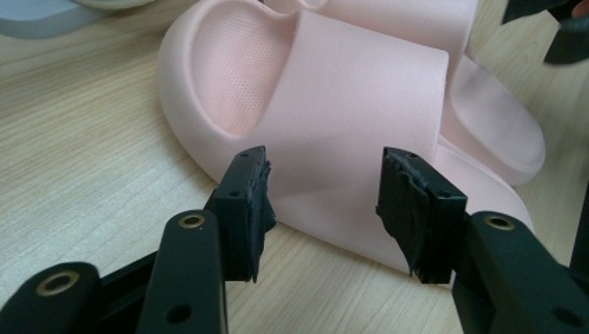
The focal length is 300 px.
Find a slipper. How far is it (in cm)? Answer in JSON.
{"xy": [328, 95], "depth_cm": 14.6}
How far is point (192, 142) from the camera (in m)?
0.151
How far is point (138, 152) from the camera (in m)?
0.152
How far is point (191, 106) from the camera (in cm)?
14.6
